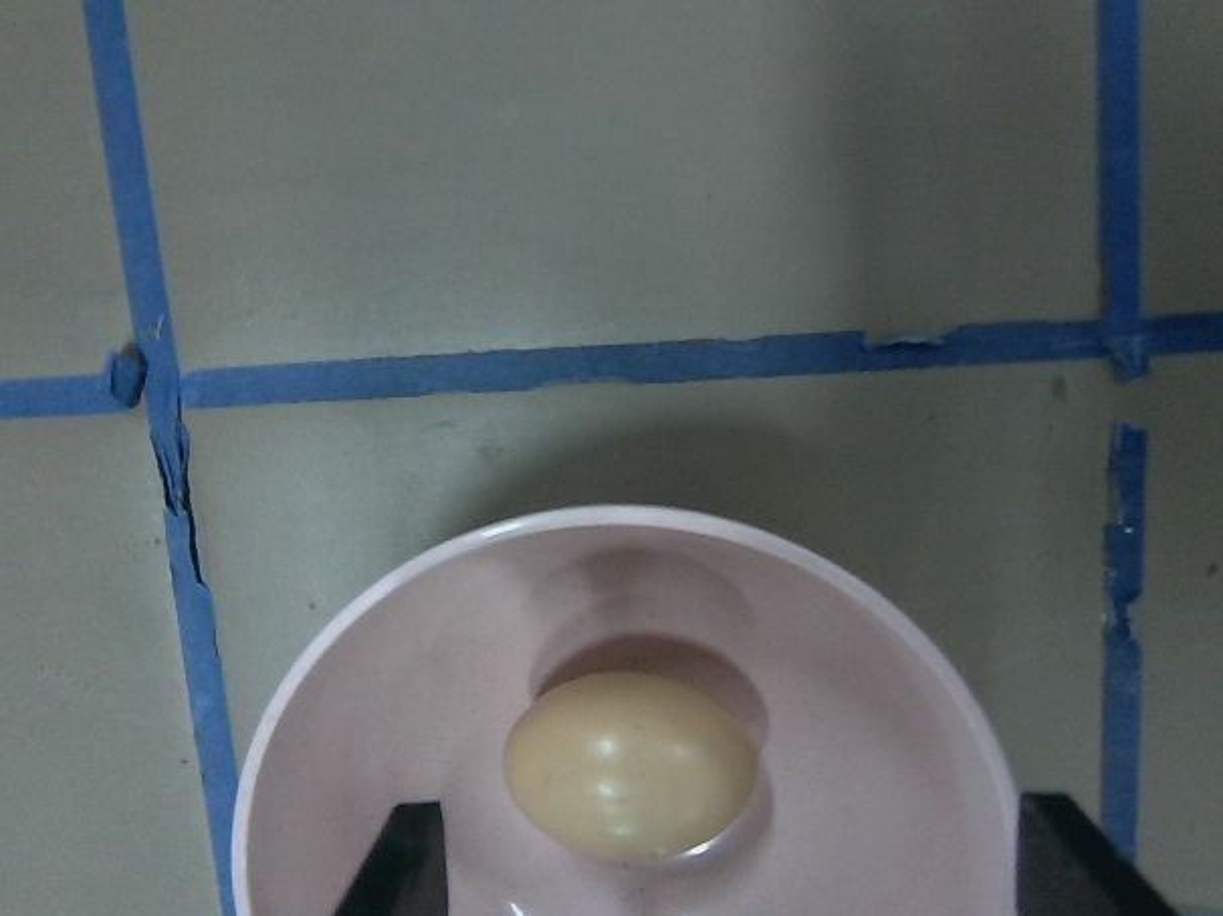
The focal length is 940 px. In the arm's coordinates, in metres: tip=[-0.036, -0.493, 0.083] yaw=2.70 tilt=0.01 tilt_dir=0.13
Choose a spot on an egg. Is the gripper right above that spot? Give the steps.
Egg: at (628, 767)
Where the gripper would land: (710, 718)
Offset right in the image ≈ -0.019 m
Offset up in the image ≈ -0.008 m
Image right, in the arm's axes = (cos(yaw), sin(yaw)) = (cos(2.70), sin(2.70)) = (-0.904, 0.427)
Image up, in the arm's axes = (-sin(yaw), cos(yaw)) = (-0.427, -0.904)
Move = offset right * image right + offset up * image up = -0.019 * (-0.904, 0.427) + (-0.008) * (-0.427, -0.904) = (0.021, -0.001) m
Goal = tip + move = (-0.036, -0.493) + (0.021, -0.001) = (-0.015, -0.494) m
Length of the move = sqrt(0.021^2 + (-0.001)^2) = 0.021 m
Lined up (within 0.02 m)? 0.021 >= 0.02, so no
